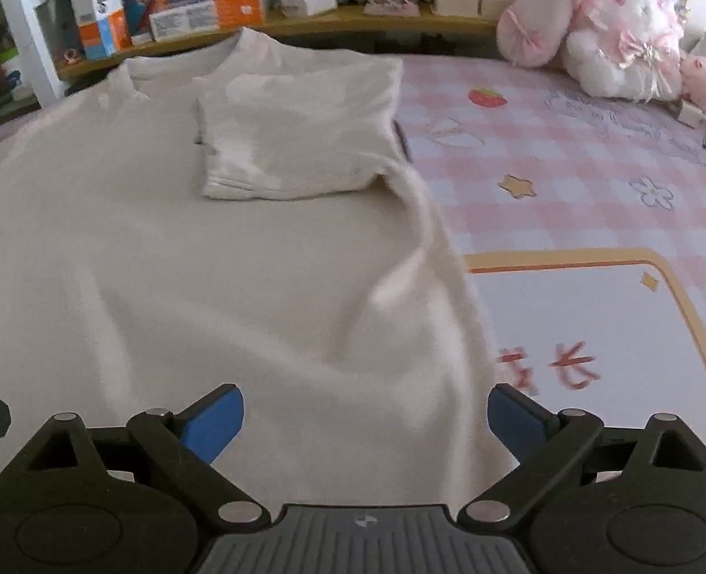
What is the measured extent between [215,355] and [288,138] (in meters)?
0.186

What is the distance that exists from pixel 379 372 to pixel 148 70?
1.545 ft

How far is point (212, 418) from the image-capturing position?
104mm

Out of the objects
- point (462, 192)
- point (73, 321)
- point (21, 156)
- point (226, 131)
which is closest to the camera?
point (73, 321)

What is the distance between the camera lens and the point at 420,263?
227mm

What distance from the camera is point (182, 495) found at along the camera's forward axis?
2.39 inches

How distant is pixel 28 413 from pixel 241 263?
0.158 meters

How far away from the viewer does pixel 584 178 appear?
28.7cm

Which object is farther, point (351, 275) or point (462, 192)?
point (462, 192)

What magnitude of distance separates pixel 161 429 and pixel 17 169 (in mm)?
453

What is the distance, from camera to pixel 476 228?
252 millimetres

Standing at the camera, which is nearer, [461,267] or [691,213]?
[461,267]

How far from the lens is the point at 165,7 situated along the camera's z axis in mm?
424

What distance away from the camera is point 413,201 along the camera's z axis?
24.6 cm

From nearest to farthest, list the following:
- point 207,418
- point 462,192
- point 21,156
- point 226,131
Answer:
1. point 207,418
2. point 462,192
3. point 226,131
4. point 21,156

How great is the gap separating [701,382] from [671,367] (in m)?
0.025

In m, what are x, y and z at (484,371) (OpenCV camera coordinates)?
(0.061, 0.039, 0.187)

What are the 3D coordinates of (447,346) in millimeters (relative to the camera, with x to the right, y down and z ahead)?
(44, 28, 192)

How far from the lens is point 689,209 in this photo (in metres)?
0.265

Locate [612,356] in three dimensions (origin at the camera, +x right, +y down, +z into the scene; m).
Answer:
(0.138, 0.037, 0.192)

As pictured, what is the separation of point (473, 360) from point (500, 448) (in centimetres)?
4.5

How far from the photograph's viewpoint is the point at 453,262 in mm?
228

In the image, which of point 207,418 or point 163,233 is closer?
point 207,418
